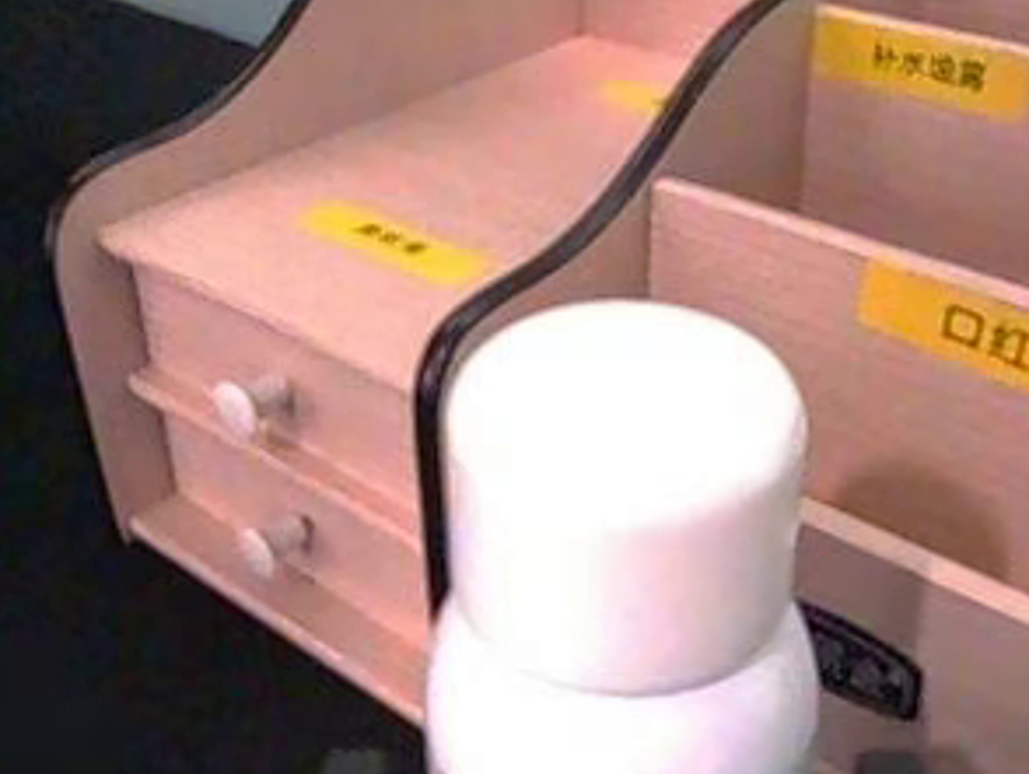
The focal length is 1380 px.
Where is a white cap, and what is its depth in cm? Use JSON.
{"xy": [624, 439], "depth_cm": 12.7}
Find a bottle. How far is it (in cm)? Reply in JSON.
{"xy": [624, 667], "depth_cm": 13.1}
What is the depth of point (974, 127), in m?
0.287
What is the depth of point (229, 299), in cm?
28.2
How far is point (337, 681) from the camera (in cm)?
30.2
